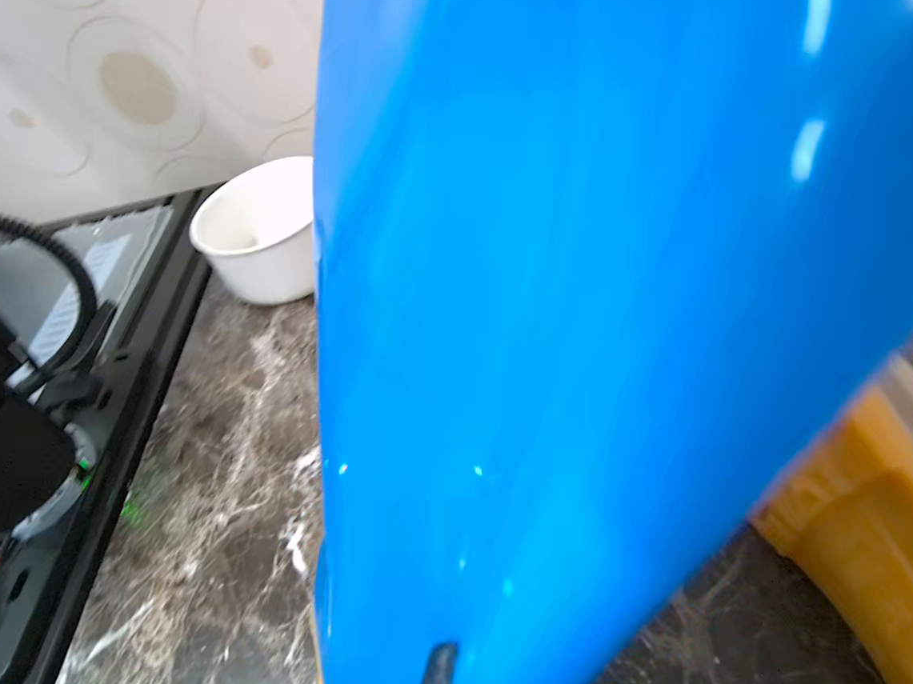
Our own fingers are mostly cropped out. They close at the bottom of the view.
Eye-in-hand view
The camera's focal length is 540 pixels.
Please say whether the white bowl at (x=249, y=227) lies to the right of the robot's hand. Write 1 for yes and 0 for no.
0
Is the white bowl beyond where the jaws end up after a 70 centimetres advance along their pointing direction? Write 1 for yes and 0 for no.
0
